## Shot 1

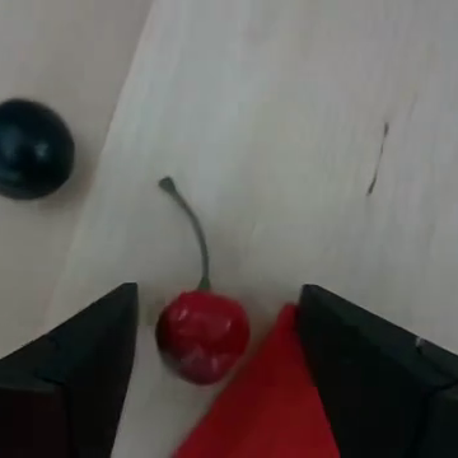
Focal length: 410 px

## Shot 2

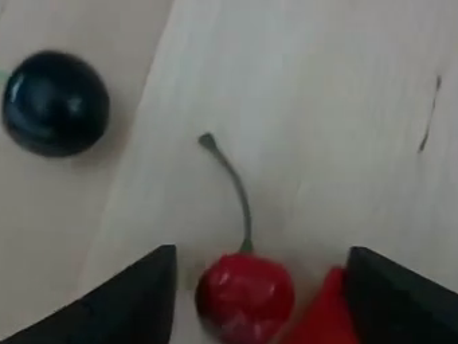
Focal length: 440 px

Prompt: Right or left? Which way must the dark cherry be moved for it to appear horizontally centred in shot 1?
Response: right

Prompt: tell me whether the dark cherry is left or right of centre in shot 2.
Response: left

